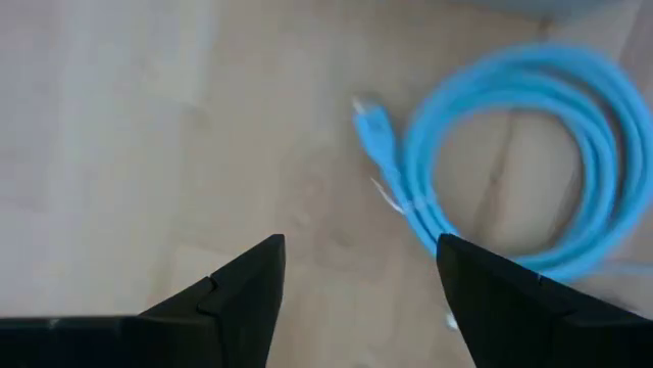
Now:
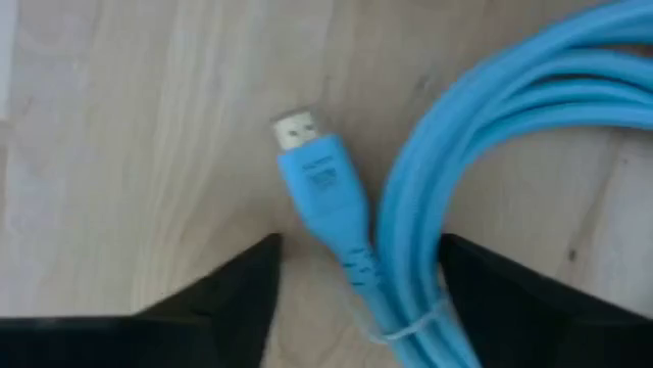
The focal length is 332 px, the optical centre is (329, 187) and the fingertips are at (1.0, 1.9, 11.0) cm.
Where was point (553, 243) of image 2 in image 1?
[480, 173]
